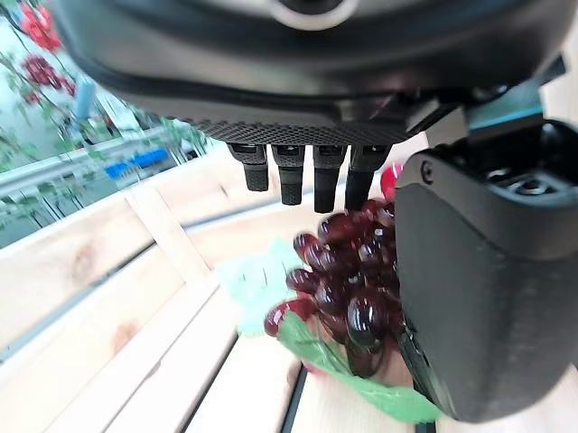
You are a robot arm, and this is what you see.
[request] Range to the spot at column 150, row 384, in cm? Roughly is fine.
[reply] 23 cm from the camera.
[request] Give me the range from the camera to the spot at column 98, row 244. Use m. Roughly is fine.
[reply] Roughly 0.29 m from the viewpoint.
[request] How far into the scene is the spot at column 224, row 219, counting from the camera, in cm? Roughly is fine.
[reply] 33 cm, roughly.
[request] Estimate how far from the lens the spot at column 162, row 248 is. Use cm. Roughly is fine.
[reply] 35 cm from the camera.
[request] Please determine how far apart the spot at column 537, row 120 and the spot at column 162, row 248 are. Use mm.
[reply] Around 371 mm, point to point.
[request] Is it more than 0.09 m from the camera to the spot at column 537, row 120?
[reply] no
